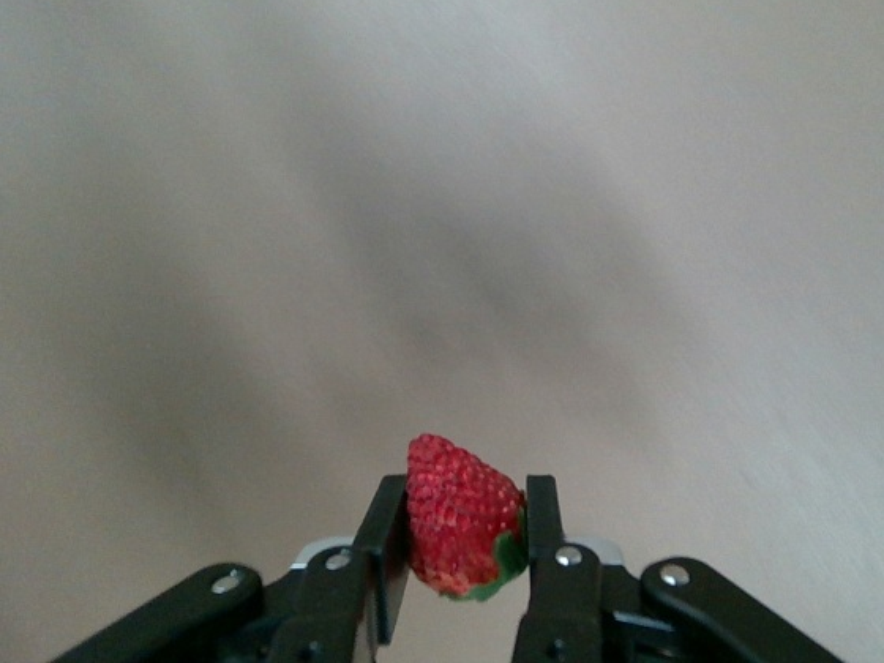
| gripper opening for the red strawberry | 2.8 cm |
